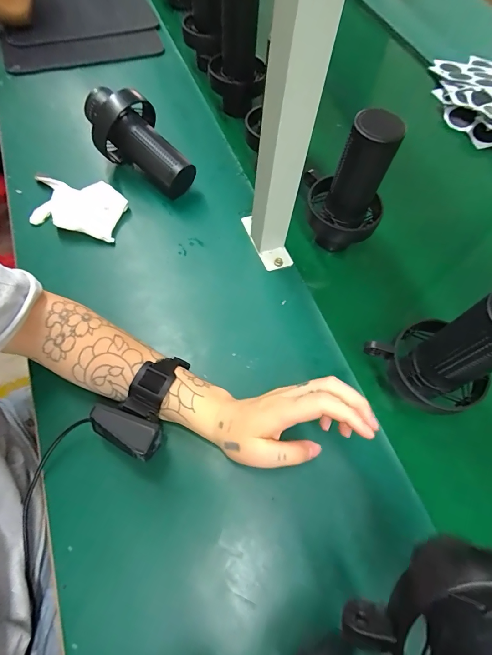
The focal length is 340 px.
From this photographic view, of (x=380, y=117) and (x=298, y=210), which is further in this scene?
(x=298, y=210)

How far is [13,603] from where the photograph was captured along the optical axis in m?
0.30

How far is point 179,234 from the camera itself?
47.5 centimetres

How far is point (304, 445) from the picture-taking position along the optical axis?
30.0cm

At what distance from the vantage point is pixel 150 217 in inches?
19.07

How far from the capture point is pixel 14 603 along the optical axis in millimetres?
301

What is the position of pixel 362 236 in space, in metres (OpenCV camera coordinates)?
(0.148, -0.116, 0.426)

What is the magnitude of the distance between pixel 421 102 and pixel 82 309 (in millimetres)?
766

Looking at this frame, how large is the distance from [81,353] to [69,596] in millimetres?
215

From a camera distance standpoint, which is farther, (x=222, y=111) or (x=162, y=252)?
(x=222, y=111)

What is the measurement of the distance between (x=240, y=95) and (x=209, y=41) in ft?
0.36

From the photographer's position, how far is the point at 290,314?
1.420ft

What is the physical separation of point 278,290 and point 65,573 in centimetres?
36.9

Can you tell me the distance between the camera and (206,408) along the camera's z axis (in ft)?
1.06

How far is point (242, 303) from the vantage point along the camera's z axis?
450 mm

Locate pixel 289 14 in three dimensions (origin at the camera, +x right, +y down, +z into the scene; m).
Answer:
(0.030, -0.216, 0.231)

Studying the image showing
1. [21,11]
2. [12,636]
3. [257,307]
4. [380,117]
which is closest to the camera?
[12,636]

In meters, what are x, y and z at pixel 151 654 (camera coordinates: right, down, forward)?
(-0.080, 0.277, 0.284)

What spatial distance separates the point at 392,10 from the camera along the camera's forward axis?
80.1cm

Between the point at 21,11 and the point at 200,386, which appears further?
the point at 21,11

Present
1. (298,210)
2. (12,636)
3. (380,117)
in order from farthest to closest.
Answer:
(298,210) > (380,117) > (12,636)

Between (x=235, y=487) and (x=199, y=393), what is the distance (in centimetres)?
11.3

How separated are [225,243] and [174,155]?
5.55 inches
